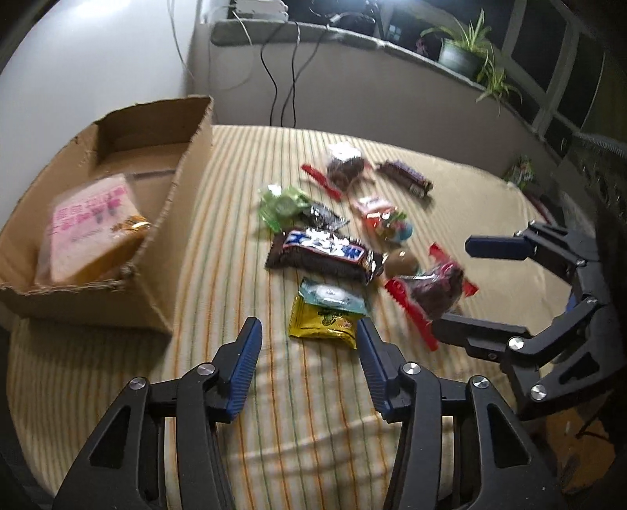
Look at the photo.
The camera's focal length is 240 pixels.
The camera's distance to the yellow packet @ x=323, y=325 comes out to 136 mm.
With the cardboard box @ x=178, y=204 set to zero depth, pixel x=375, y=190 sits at 127 mm.
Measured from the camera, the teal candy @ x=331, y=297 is 147 mm away.
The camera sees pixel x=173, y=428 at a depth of 90 mm.
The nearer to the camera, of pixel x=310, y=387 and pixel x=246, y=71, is pixel x=310, y=387.
